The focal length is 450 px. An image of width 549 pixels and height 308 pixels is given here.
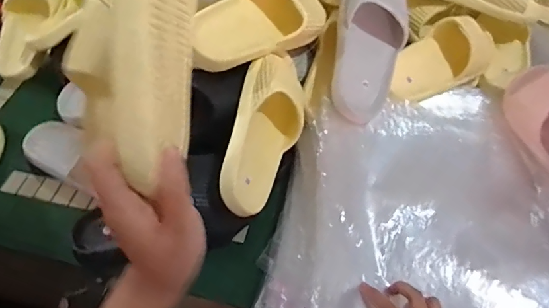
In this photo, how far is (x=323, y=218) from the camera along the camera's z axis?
56.3 cm

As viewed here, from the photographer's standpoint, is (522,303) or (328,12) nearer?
(522,303)

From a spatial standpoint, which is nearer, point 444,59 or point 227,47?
point 227,47

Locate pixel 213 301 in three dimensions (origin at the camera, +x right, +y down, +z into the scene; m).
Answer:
(-0.077, 0.187, 0.580)

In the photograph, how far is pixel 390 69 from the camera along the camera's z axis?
0.632 m

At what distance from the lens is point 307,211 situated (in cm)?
58.0

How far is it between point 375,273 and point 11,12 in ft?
2.464

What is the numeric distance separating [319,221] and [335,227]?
0.023 metres

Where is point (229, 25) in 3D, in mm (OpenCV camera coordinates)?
(-60, -169, 585)

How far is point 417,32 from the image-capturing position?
77.1cm

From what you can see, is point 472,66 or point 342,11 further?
point 472,66

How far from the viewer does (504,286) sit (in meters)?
0.531

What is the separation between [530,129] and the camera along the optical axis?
1.941 ft

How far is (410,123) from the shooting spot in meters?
0.657

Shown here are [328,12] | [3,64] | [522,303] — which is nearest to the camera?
[522,303]

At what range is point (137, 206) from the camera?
283 mm

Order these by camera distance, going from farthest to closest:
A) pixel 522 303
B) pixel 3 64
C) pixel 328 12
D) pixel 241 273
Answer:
1. pixel 3 64
2. pixel 328 12
3. pixel 241 273
4. pixel 522 303

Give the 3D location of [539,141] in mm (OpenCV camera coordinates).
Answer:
(329, -16, 572)

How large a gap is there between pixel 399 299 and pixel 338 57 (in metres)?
0.318

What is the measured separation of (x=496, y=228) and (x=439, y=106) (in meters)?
0.204

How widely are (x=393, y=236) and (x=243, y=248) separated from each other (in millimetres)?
199

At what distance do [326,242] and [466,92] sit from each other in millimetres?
357

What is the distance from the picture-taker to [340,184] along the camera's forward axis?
58.4cm
